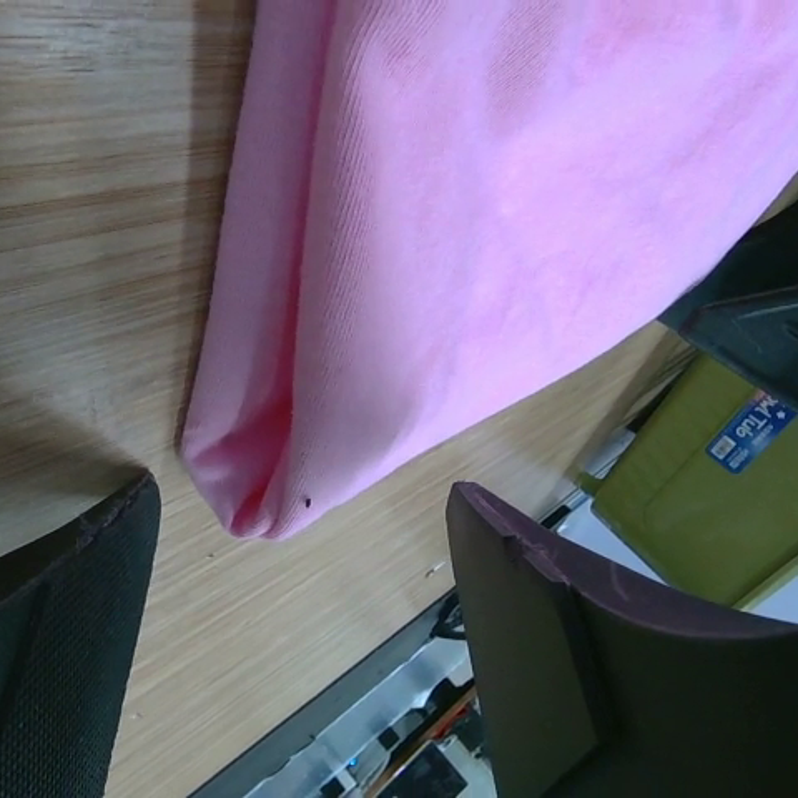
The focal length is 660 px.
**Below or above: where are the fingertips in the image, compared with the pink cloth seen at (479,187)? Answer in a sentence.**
The fingertips appear below the pink cloth seen at (479,187) in the image.

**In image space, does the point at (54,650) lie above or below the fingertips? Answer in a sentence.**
In the shot, the point at (54,650) is below the fingertips.

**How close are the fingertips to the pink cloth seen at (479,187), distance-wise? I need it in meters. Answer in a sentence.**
The Euclidean distance from the gripper fingertips to the pink cloth seen at (479,187) is 0.073 m.

